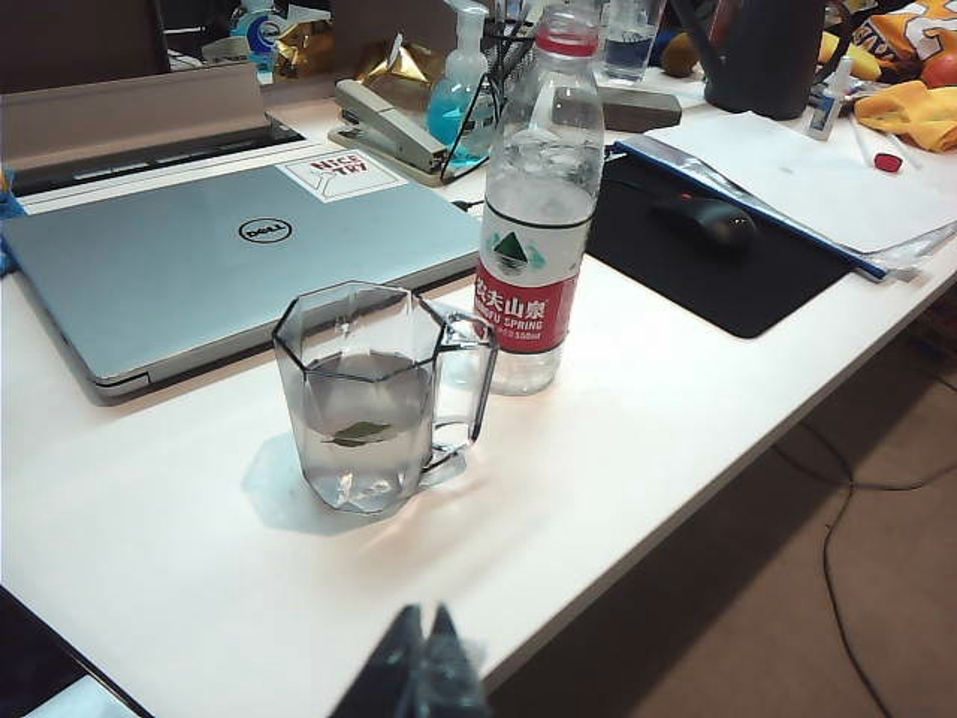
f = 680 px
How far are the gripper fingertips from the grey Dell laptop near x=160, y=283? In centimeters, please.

Roughly 44.2 centimeters.

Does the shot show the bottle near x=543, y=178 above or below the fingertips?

Above.

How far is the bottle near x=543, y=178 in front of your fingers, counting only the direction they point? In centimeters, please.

Roughly 29.8 centimeters.

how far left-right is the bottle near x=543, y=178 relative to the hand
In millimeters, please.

Right by 34 millimeters.

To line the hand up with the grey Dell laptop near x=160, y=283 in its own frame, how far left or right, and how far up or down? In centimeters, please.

Left by 22.1 centimeters, down by 10.1 centimeters.

